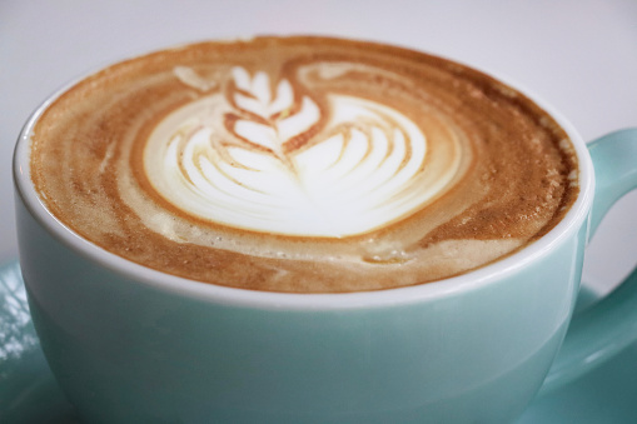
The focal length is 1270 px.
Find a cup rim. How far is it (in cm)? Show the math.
Location: (308, 302)
Edge pixels: (33, 217), (573, 232)
Apparent size = √((573 − 33)² + (232 − 217)²) = 540 px
Actual size ≈ 8.9 cm
Depth = focal length × actual size ÷ apparent size = 1270 × 8.9 ÷ 540 = 20.9 cm
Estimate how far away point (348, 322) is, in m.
0.204
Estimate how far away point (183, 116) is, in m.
0.268
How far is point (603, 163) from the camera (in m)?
0.251
